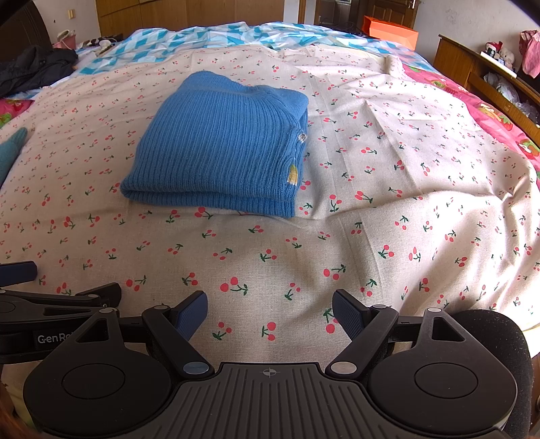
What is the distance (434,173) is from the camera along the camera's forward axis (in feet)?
0.810

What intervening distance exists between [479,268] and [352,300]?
176 mm

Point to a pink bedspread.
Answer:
(489,122)

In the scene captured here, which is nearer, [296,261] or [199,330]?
[199,330]

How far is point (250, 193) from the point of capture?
0.648ft

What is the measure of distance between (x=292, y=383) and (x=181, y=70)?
557 millimetres

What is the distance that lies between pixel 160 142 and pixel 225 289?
146 millimetres

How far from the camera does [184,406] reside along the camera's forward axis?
42mm

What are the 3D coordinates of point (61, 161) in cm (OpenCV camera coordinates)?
(-30.3, -10.4, 26.1)

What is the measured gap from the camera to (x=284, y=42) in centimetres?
59.6

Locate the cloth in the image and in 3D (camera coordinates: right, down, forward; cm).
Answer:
(371,236), at (7.9, 0.2, 18.7)

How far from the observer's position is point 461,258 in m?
0.191

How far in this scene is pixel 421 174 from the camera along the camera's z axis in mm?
239

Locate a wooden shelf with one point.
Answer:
(489,78)

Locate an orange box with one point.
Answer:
[391,30]

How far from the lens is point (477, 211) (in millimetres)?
223

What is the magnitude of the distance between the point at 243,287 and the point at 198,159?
0.368ft

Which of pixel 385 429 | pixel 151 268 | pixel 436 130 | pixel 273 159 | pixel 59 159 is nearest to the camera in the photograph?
pixel 385 429

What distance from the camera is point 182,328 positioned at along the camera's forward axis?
9.1 cm

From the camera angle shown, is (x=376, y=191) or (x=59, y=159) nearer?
(x=376, y=191)

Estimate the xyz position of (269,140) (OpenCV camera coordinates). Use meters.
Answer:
(-0.001, -0.083, 0.215)
